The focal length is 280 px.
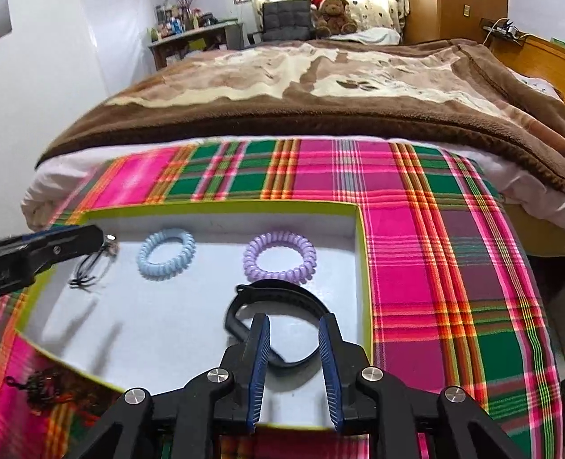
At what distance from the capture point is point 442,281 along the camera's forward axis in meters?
0.176

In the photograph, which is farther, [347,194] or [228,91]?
[228,91]

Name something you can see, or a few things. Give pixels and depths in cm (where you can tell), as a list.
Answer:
- light blue coil bracelet [167, 253]
- purple coil bracelet [279, 256]
- black band [276, 307]
- brown blanket [339, 102]
- teal bead [91, 267]: 22.3 cm

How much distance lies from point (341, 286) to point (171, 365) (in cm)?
12.8

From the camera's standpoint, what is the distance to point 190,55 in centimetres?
195.9

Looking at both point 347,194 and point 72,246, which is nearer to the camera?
point 72,246

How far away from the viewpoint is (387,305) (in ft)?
0.561

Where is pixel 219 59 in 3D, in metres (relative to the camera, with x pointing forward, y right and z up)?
(1.298, -0.352, 0.959)

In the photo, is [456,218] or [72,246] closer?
[72,246]

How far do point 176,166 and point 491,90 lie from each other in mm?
1194

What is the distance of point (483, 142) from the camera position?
37.5cm

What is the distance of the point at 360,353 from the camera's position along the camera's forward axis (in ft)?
0.284

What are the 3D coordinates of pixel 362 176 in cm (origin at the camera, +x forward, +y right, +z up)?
(27.6, 8.3, 5.6)

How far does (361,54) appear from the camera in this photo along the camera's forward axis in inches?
46.30

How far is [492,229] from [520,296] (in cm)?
7.5

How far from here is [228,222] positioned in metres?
0.223

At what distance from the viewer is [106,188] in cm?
32.9

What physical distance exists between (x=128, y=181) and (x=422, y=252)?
356 mm
